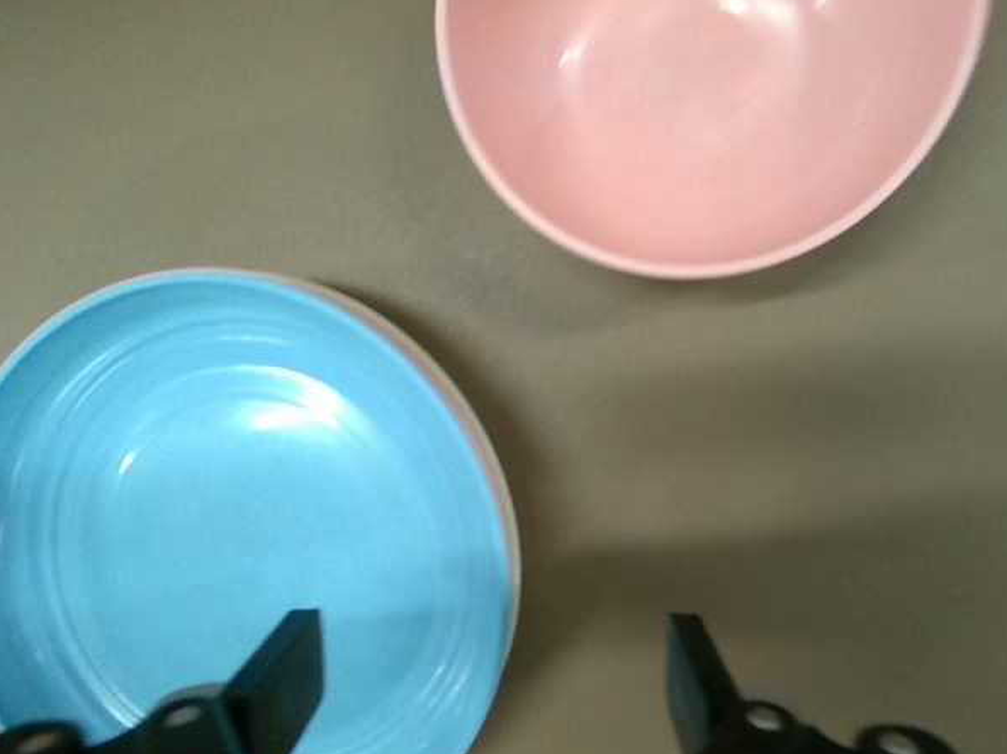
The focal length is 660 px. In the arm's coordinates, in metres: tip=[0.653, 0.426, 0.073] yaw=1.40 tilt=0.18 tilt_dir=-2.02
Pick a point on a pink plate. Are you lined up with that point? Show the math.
Pink plate: at (681, 131)
Where the gripper would land: (548, 545)
Gap right in the image: about 0.048 m
Gap up in the image: about 0.141 m
Image right, in the arm's axes = (cos(yaw), sin(yaw)) = (cos(1.40), sin(1.40)) = (0.170, 0.985)
Image up, in the arm's axes = (-sin(yaw), cos(yaw)) = (-0.985, 0.170)
Move = gap right * image right + gap up * image up = 0.048 * (0.170, 0.985) + 0.141 * (-0.985, 0.170) = (-0.131, 0.071) m
Goal = tip + move = (0.653, 0.426) + (-0.131, 0.071) = (0.522, 0.497) m
Distance to move = sqrt((-0.131)^2 + 0.071^2) = 0.149 m
Lined up (within 0.02 m)? 0.149 >= 0.02, so no
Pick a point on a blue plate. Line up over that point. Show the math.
Blue plate: at (231, 452)
Where the gripper would land: (548, 545)
Gap right in the image: about -0.112 m
Gap up in the image: about 0.036 m
Image right, in the arm's axes = (cos(yaw), sin(yaw)) = (cos(1.40), sin(1.40)) = (0.170, 0.985)
Image up, in the arm's axes = (-sin(yaw), cos(yaw)) = (-0.985, 0.170)
Move = gap right * image right + gap up * image up = -0.112 * (0.170, 0.985) + 0.036 * (-0.985, 0.170) = (-0.054, -0.104) m
Goal = tip + move = (0.653, 0.426) + (-0.054, -0.104) = (0.599, 0.322) m
Distance to move = sqrt((-0.054)^2 + (-0.104)^2) = 0.117 m
Lined up already (within 0.02 m)? 0.117 >= 0.02, so no
